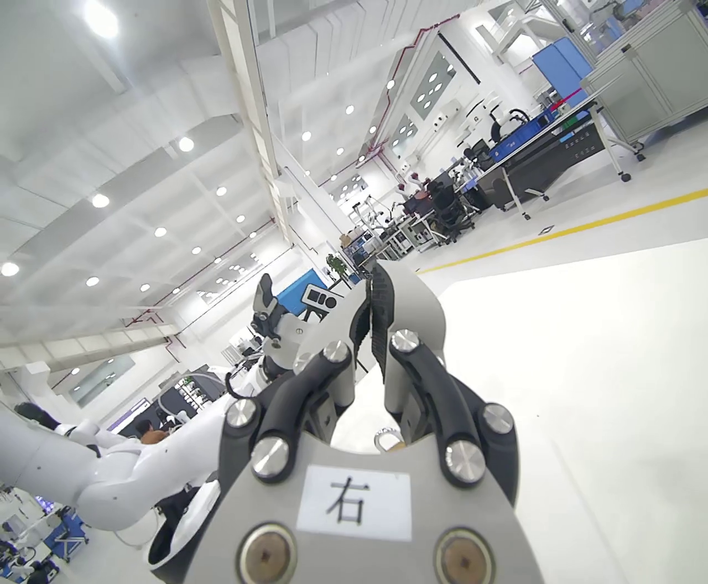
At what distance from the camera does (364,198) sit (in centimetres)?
611.3

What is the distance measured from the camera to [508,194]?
3.85 metres

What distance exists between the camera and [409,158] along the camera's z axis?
234.16 inches

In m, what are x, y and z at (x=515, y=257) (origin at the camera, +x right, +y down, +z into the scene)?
(1.478, -0.167, 2.375)

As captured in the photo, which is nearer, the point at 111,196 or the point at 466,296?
the point at 466,296

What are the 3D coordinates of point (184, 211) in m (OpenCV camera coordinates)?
(-2.712, -1.042, 4.154)

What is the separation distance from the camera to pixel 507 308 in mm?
457

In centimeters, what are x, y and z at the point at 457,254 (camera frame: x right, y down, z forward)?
(153.9, -32.2, 387.3)

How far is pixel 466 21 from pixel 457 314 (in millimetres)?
6191

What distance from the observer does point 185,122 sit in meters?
2.93

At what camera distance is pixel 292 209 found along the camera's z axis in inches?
243.81

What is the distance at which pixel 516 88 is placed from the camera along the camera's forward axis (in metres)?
4.52

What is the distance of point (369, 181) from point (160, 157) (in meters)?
4.02

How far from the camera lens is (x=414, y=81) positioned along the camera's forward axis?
5.40m

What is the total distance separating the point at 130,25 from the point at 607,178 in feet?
14.19

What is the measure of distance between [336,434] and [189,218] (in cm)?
488.7

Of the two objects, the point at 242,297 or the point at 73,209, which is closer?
the point at 73,209

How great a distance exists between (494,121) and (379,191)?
2.77 meters

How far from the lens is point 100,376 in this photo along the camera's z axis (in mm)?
4804

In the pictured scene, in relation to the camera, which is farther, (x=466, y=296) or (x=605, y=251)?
(x=605, y=251)

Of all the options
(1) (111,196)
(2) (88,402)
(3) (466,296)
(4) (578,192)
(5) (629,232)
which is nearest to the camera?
(3) (466,296)

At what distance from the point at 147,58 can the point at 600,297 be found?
3.49m

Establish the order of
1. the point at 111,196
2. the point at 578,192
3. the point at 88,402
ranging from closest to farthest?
the point at 578,192 < the point at 111,196 < the point at 88,402
